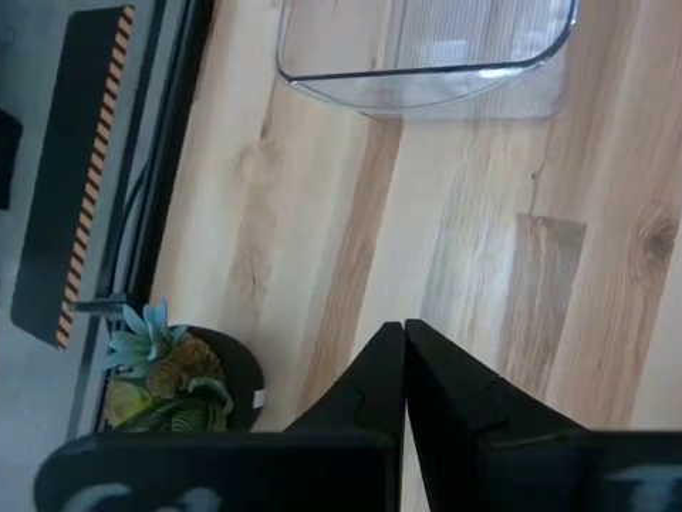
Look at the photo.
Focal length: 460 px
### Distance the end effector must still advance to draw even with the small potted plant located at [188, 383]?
Approx. 145 millimeters

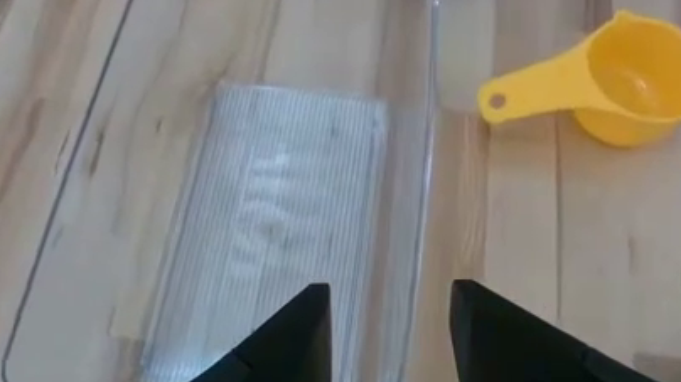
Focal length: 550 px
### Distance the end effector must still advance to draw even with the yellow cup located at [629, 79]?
Approx. 274 millimeters

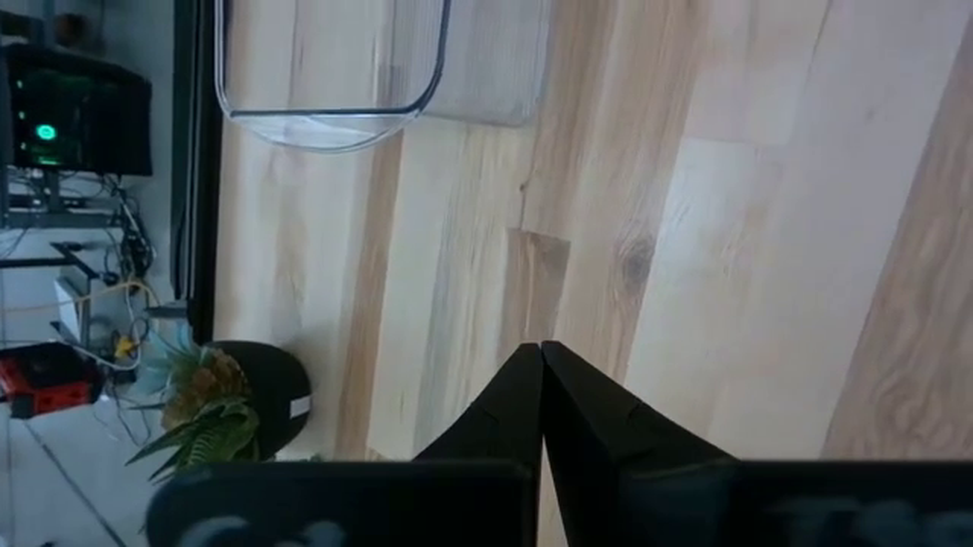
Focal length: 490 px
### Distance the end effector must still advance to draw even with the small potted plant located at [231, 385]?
Approx. 197 millimeters

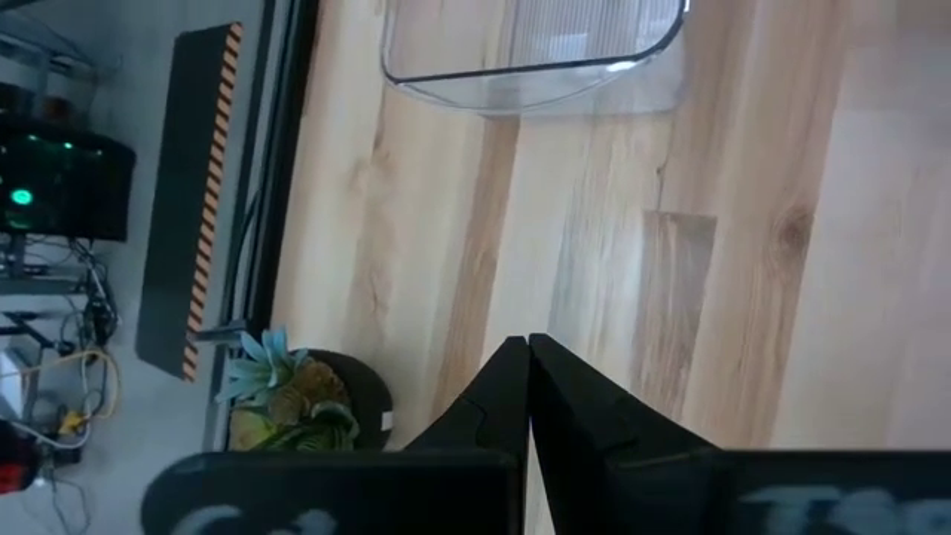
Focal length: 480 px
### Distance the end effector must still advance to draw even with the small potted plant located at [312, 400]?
Approx. 149 millimeters

